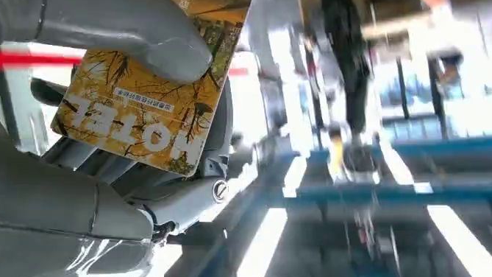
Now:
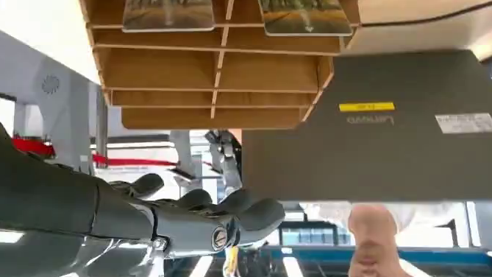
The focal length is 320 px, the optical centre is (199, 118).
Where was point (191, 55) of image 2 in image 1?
out of view
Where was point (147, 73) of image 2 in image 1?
out of view
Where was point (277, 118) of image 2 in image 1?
out of view
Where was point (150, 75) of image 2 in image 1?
out of view
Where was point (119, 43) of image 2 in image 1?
out of view
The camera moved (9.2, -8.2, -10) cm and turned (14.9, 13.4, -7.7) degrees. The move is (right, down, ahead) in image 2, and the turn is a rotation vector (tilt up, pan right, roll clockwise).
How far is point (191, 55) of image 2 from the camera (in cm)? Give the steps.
Same point in image 1: out of view, so can't triangulate
Depth by eye: about 31.4 cm
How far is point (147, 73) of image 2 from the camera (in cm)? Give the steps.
Same point in image 1: out of view, so can't triangulate
Depth by eye: about 30.4 cm
